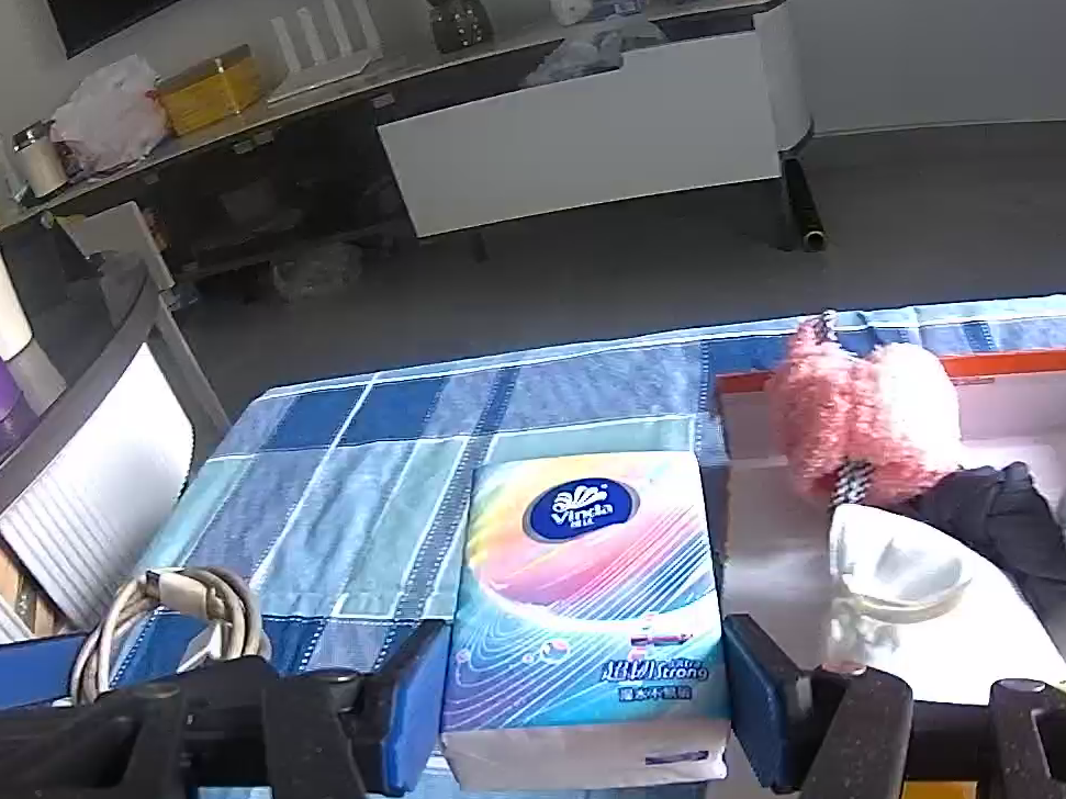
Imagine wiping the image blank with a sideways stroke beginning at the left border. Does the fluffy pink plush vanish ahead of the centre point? no
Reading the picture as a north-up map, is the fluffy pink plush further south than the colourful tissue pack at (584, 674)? no
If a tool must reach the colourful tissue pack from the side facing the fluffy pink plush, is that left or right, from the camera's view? right
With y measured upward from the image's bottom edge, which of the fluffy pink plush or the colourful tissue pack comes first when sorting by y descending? the fluffy pink plush
